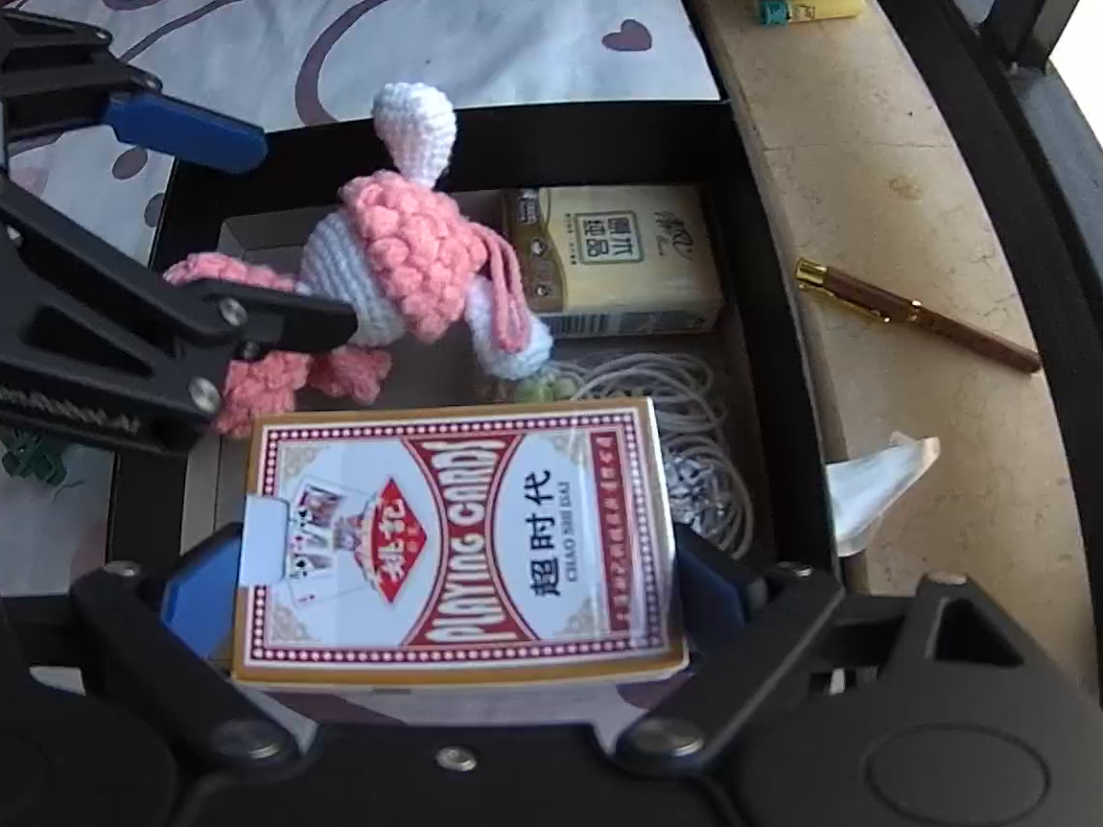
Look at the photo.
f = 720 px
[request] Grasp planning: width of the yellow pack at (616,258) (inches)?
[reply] It measures about 2.7 in.
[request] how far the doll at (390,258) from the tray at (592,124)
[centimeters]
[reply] Approximately 8.4 cm.
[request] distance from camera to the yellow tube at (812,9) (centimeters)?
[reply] It's about 36.8 cm away.
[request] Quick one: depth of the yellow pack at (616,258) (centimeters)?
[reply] 24.2 cm.
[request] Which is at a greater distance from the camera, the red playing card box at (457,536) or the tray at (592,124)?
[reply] I'd go with the tray.
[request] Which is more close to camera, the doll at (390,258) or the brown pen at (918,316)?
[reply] The doll, I think.
